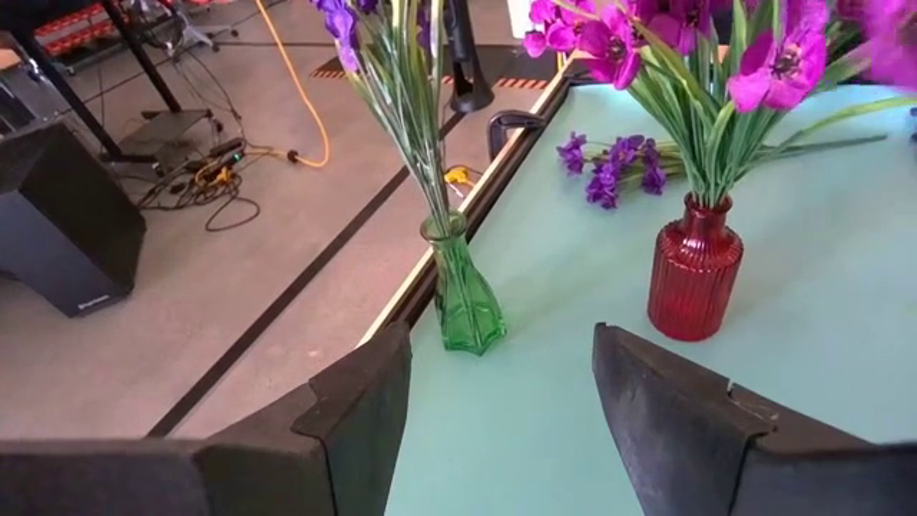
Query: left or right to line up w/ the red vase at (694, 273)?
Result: right
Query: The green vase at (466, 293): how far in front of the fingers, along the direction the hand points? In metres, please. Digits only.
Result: 0.254
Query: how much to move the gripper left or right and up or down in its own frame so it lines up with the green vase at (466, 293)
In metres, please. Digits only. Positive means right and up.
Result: [-0.008, -0.098]
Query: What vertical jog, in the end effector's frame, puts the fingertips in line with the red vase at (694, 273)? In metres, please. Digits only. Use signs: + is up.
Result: -0.064
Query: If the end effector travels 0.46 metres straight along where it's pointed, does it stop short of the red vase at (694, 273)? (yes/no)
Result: no
